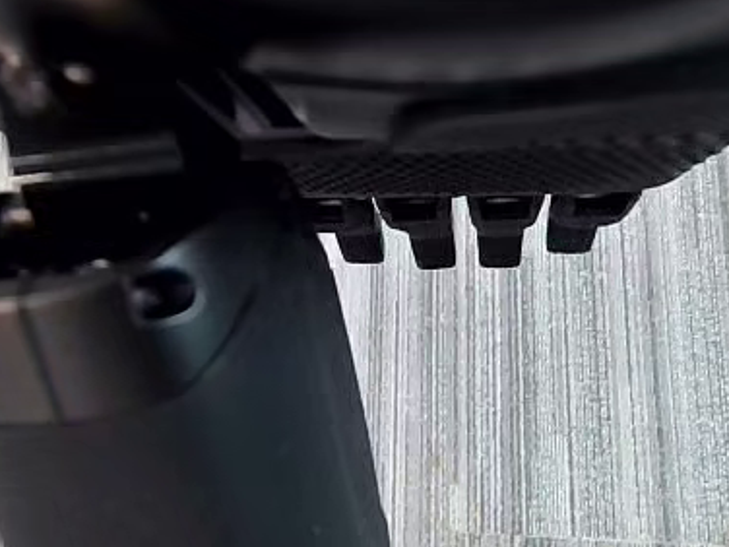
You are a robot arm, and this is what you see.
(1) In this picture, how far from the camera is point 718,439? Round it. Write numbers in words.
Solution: fifty centimetres
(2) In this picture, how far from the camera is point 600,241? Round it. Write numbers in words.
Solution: sixty-one centimetres
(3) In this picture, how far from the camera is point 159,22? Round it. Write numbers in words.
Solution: five centimetres
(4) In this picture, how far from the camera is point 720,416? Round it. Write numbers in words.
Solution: fifty centimetres
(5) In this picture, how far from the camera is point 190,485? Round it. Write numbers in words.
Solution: five centimetres
